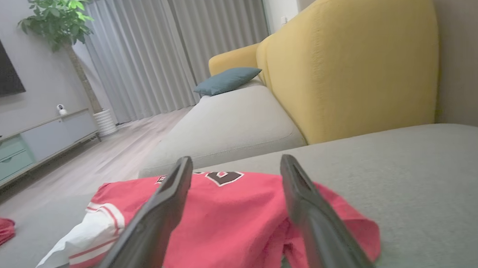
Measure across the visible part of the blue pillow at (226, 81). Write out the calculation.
Physical size ~ 52.2 cm
Edge pixels: (199, 93), (257, 68)
Size in the image = sqrt((257 - 199)**2 + (93 - 68)**2) = 63 px
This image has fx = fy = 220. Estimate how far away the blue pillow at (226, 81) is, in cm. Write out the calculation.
Distance from the camera = focal length * physical size / size in the image = 220 * 52.2 / 63 = 182.3 cm
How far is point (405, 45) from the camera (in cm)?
47.2
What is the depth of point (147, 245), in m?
0.07
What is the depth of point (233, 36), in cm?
348.1
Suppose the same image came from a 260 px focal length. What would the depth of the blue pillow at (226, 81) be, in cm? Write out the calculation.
Distance from the camera = focal length * physical size / size in the image = 260 * 52.2 / 63 = 215.4 cm
